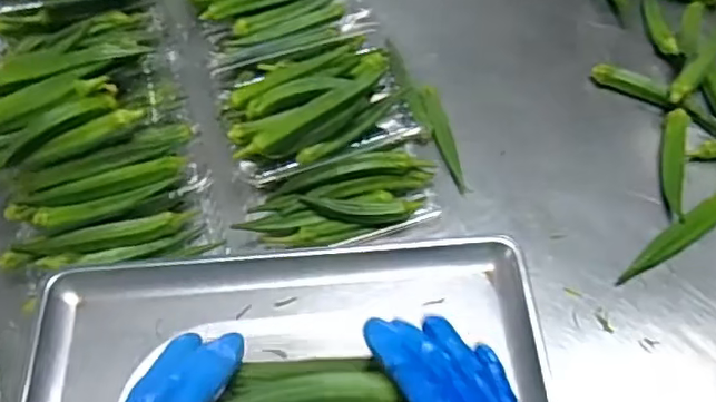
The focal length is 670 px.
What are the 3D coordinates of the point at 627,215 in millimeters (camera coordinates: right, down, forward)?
(258, 14, 640)

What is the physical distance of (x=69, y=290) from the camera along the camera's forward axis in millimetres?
475

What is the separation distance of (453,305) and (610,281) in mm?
200

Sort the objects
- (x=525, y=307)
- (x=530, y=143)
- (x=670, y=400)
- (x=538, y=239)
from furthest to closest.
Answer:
(x=530, y=143), (x=538, y=239), (x=670, y=400), (x=525, y=307)

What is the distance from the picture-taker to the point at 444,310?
0.470 m

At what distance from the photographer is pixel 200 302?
48.2 cm

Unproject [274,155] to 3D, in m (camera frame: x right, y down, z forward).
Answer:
(-0.073, -0.040, 0.595)

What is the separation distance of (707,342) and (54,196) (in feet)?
1.853

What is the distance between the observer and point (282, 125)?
0.585 meters

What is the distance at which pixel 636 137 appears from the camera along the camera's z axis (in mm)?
694

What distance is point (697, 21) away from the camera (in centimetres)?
74.6

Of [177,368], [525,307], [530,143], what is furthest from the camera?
[530,143]

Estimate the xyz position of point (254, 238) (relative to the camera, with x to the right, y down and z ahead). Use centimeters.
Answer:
(-9.4, 3.5, 61.7)

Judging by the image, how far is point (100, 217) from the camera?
587 mm

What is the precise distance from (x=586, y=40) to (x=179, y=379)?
1.932 ft

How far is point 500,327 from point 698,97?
0.399 metres

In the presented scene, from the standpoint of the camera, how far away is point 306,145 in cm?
59.5

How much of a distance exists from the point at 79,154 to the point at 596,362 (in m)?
0.471

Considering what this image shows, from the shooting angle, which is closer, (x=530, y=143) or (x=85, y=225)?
(x=85, y=225)

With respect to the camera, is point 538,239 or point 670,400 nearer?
point 670,400

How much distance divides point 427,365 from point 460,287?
0.119 meters

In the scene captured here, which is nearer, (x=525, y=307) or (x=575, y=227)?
(x=525, y=307)

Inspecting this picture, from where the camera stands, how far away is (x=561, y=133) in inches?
27.24
